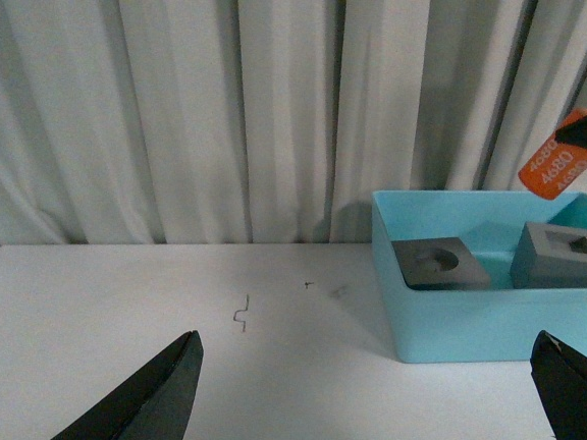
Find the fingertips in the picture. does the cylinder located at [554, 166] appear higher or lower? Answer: The cylinder located at [554, 166] is higher in the picture.
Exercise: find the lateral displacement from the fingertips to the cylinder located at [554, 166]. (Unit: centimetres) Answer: Roughly 18.3 cm to the right.
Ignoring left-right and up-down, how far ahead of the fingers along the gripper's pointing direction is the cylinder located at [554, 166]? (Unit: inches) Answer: Something like 9.6 in.
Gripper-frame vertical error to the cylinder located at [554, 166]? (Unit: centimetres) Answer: You'd move 3.7 cm down.
